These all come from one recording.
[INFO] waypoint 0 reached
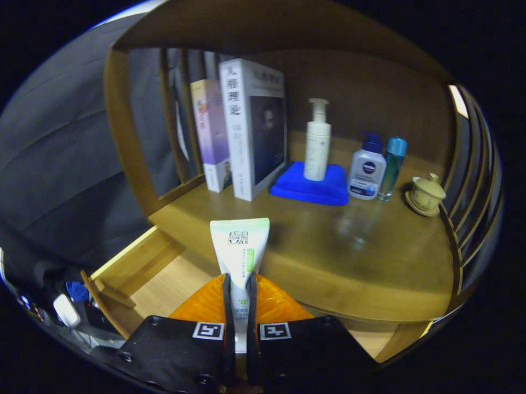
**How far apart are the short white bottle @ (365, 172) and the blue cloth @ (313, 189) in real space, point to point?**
approx. 10.3 centimeters

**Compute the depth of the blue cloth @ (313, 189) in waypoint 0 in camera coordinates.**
approx. 29.9 centimeters

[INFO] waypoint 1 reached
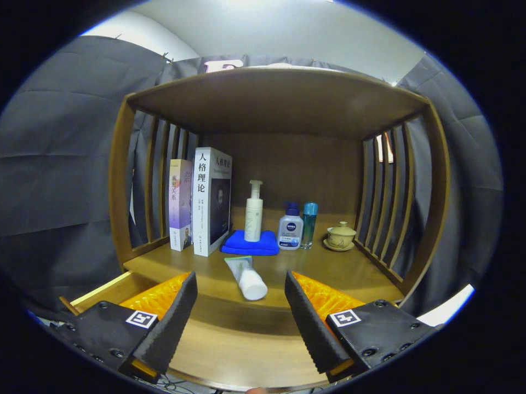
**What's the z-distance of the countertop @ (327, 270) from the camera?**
approx. 32.9 centimeters

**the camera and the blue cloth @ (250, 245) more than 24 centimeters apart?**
yes

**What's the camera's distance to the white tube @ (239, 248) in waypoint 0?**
approx. 14.0 centimeters

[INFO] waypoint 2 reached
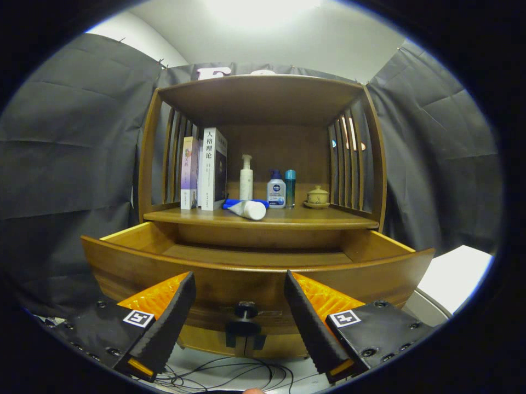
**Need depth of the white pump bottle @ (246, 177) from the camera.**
approx. 58.1 centimeters

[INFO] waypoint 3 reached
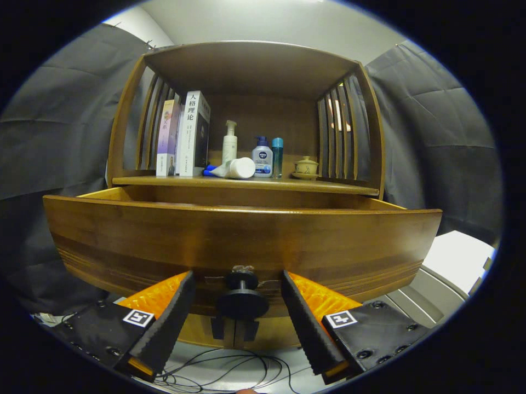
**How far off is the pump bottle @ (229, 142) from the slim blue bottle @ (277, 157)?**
approx. 15.3 centimeters

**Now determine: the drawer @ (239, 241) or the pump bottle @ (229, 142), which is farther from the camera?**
the pump bottle

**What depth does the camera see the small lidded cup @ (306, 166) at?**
approx. 53.5 centimeters

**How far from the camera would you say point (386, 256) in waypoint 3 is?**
approx. 15.2 centimeters

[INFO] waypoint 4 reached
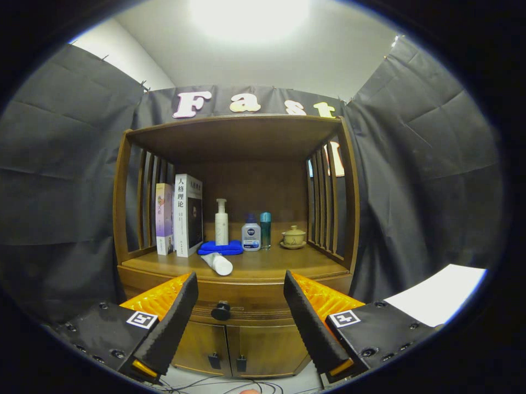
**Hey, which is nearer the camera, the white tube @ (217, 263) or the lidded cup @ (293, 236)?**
the white tube

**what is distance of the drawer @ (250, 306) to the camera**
approx. 29.7 centimeters

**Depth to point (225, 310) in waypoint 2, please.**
approx. 15.4 centimeters

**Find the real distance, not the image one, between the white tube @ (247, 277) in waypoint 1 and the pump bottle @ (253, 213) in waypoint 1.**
approx. 23.6 centimeters

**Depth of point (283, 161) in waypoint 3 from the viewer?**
approx. 63.3 centimeters

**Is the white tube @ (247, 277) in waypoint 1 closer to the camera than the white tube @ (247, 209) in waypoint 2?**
yes

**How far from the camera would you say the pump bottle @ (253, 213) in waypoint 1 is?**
approx. 45.4 centimeters

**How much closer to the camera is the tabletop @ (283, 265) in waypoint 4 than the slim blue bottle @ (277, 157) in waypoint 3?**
13.1 centimeters

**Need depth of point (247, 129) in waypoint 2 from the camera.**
approx. 68.8 centimeters

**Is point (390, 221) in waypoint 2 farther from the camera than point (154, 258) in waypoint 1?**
yes

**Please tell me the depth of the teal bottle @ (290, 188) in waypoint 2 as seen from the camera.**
approx. 58.5 centimeters

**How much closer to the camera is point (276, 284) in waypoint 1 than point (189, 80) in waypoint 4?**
187.1 centimeters

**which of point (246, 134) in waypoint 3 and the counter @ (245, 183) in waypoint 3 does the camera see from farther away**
point (246, 134) in waypoint 3

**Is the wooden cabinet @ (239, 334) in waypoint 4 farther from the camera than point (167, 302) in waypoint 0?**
yes

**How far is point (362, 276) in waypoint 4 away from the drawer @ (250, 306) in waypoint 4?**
approx. 99.0 centimeters

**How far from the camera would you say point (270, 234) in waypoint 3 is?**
approx. 12.9 centimeters

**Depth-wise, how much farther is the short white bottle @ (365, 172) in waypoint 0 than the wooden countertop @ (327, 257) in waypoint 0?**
approx. 7.4 centimeters

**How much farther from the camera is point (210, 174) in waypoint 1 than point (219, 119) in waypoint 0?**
9.1 centimeters

